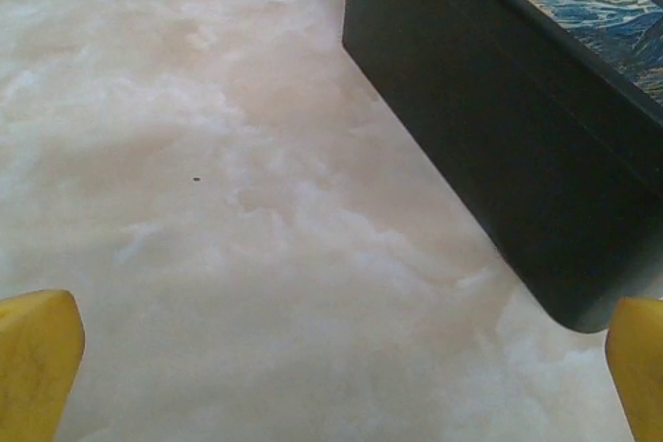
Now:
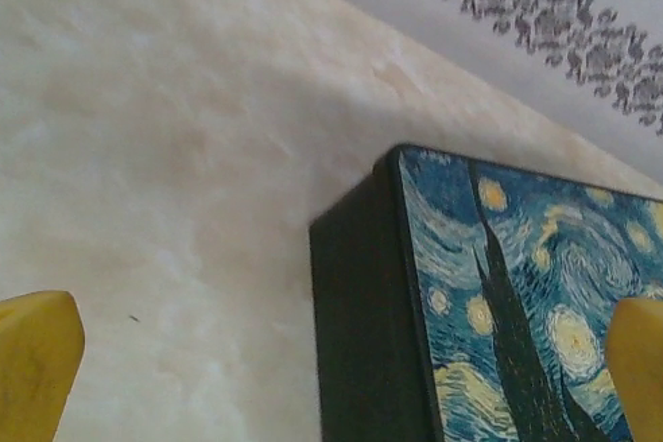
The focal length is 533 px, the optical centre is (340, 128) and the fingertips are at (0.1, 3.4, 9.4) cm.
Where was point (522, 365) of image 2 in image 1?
out of view
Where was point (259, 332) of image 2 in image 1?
[339, 142]
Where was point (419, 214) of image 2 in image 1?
out of view
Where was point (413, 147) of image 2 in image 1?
out of view
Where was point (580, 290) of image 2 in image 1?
out of view
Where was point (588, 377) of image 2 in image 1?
out of view
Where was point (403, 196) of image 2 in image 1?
out of view
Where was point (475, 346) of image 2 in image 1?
out of view
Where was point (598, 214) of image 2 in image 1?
out of view
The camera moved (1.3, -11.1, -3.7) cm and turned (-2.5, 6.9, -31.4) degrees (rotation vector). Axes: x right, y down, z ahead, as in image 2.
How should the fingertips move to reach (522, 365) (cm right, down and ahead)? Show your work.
Match in image 1: out of view, so can't triangulate
Estimated depth ≈ 21.6 cm
Right of the camera ≈ 7.5 cm
Down from the camera ≈ 9.7 cm
From the fingertips = (right, down, depth) − fingertips = (7.5, 9.7, 21.6) − (0.1, 3.4, 9.4) = (7.4, 6.3, 12.2) cm
Is that point where the fingertips would close? no
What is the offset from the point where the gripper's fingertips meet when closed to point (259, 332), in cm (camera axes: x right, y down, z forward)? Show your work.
Match in image 1: (339, 142)
Lens distortion: small
Corrected for the turn = (339, 142) rotated by (2.5, -6.9, 31.4) degrees = (277, 100)
Parallax in y = 100 − 332 = -232 px
Pixels from centre = 100 − 128 = -28 px
Depth = (focal length × move down − pixels from centre × move ahead) / parallax = (533 × (-11.1) − (-28) × (-3.7)) / (-232) = (-5916.3 − 103.6) / (-232) = -6019.9 / (-232) = 25.9 cm
Right of the camera = (x − centre x) × depth / focal length = (259 − 340) × 25.9 / 533 = -3.9 cm
Down from the camera = (y − centre y) × depth / focal length = (332 − 128) × 25.9 / 533 = 9.9 cm
From the fingertips = (right, down, depth) − fingertips = (-3.9, 9.9, 25.9) − (0.1, 3.4, 9.4) = (-4.0, 6.5, 16.5) cm
Is that point where the fingertips would close? no
